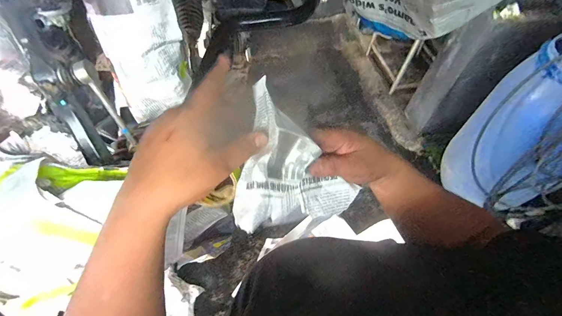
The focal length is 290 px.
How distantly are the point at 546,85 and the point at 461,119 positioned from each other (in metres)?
0.701

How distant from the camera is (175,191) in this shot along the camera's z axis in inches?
10.39

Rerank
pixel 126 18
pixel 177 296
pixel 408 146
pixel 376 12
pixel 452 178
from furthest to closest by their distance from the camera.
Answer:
pixel 408 146 → pixel 452 178 → pixel 177 296 → pixel 376 12 → pixel 126 18

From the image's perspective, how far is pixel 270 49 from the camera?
2314 millimetres

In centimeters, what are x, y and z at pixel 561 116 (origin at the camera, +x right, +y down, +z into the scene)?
(115.5, -17.2, 120.0)

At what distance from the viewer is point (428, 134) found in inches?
79.70

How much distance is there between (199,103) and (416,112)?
6.769 ft

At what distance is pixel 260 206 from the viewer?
290 mm

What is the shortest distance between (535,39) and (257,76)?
1666 millimetres

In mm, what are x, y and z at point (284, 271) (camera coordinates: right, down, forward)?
(5, 174, 446)

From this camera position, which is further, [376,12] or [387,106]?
[387,106]

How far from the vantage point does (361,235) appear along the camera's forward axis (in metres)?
1.069

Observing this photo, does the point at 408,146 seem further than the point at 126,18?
Yes

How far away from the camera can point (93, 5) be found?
41.0 cm

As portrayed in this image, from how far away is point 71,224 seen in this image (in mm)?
359

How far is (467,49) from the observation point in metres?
1.681

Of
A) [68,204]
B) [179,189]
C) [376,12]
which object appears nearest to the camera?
[179,189]

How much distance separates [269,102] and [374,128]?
1.884 meters

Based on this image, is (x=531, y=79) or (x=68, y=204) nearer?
(x=68, y=204)

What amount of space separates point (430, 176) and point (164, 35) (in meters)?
2.006

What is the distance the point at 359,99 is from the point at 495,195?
41.77 inches

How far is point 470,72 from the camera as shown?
173.9 cm

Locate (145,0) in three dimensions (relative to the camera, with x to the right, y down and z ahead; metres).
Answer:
(-0.191, -0.222, 0.412)
